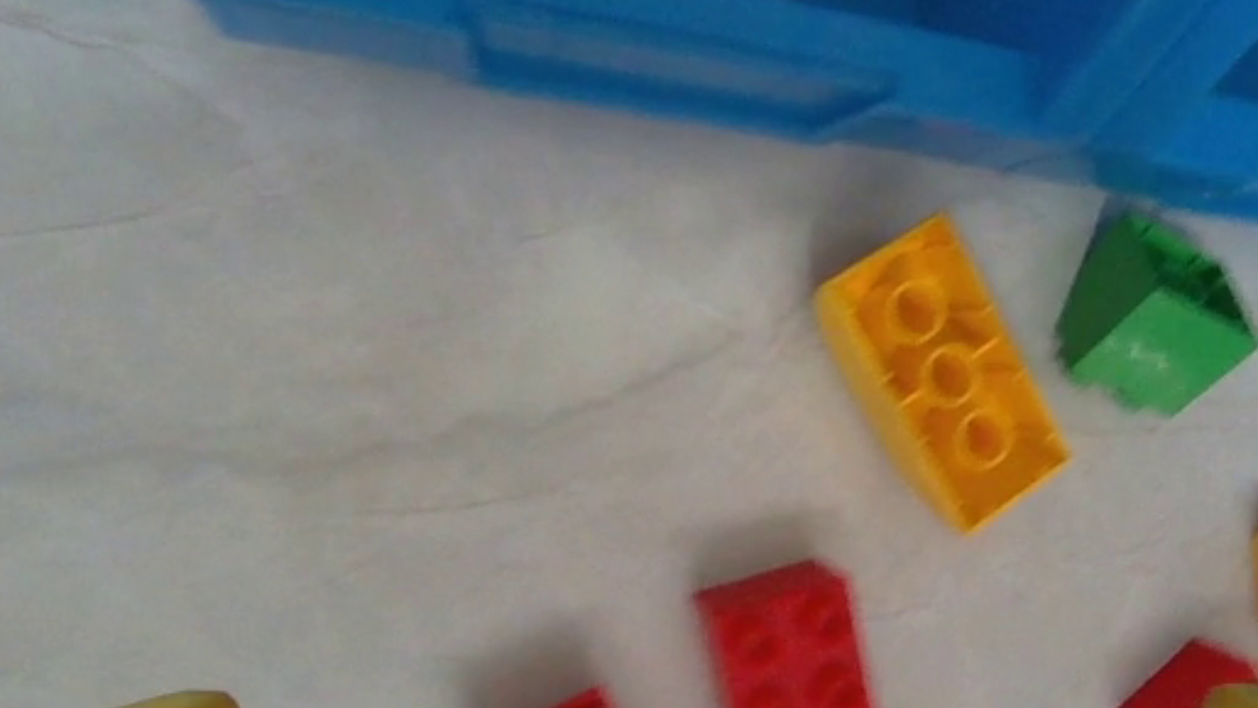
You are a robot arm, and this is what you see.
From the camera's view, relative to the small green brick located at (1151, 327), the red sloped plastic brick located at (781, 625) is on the left.
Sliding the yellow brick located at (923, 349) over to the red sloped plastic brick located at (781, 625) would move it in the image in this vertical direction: down.
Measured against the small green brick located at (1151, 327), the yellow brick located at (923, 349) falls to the left in the image.
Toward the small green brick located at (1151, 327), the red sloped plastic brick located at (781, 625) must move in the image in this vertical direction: up.
